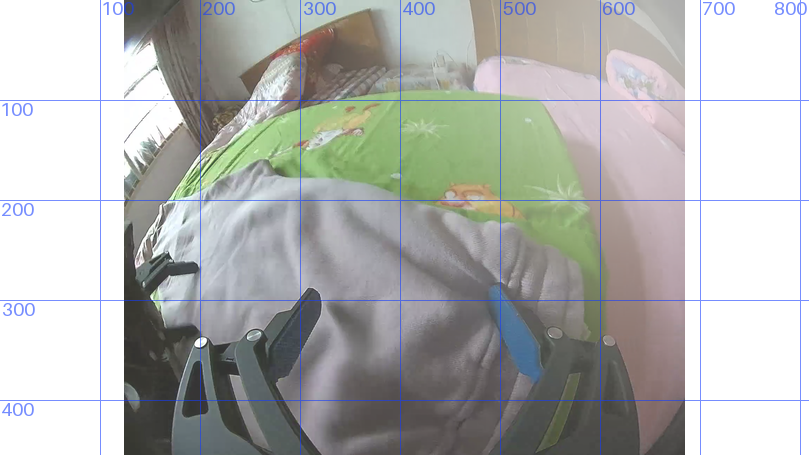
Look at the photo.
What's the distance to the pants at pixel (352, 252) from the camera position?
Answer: The depth is 141 millimetres.
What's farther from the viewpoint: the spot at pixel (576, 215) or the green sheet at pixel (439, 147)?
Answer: Probably the green sheet at pixel (439, 147).
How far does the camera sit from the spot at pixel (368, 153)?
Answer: That's 251 millimetres.
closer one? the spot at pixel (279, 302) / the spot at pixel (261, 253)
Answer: The spot at pixel (279, 302) is nearer.
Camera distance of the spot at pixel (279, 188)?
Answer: The depth is 209 millimetres.
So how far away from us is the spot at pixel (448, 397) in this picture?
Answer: Somewhere near 84 millimetres.
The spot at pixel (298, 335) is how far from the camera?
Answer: About 79 millimetres from the camera.
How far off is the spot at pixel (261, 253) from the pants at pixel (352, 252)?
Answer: approx 103 millimetres
